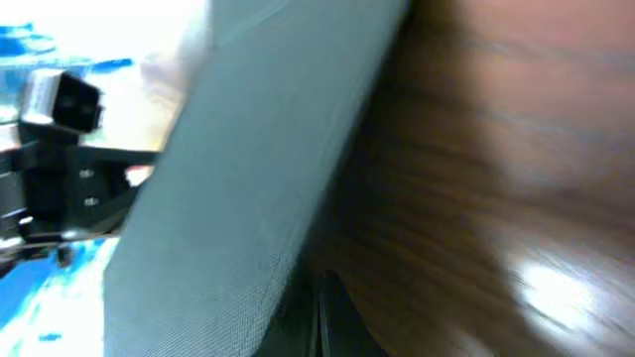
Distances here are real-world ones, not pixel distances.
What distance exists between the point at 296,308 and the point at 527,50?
0.073m

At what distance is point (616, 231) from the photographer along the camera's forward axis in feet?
0.185

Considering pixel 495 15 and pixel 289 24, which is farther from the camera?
pixel 289 24

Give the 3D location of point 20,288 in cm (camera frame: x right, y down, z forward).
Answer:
(-89.2, 33.7, 96.8)

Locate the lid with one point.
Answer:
(248, 178)

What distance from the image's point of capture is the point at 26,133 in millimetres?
236

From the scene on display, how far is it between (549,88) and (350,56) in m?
0.049

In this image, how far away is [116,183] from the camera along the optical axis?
24.9 cm

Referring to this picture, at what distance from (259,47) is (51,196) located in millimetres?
188

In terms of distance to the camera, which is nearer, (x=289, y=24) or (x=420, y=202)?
(x=420, y=202)

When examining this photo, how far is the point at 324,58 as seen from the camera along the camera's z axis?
0.102 meters

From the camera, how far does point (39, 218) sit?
0.708 ft

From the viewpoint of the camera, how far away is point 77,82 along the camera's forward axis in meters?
0.258

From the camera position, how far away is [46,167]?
0.219m

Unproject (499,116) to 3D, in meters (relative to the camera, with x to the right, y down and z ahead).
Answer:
(0.041, -0.014, 0.072)

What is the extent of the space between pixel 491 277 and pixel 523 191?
2.2cm

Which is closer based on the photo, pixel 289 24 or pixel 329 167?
pixel 329 167

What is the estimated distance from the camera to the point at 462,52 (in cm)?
7.8
